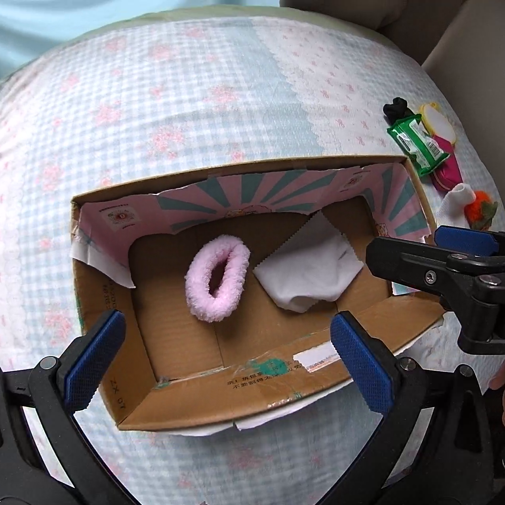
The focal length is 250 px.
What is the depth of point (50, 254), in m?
0.238
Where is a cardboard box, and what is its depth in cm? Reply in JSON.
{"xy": [179, 370], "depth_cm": 22.0}
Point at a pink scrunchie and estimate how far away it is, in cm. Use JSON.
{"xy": [205, 306], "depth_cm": 19.3}
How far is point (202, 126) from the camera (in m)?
0.290
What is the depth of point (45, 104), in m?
0.287
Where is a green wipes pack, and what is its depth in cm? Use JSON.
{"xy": [408, 131], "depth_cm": 29.3}
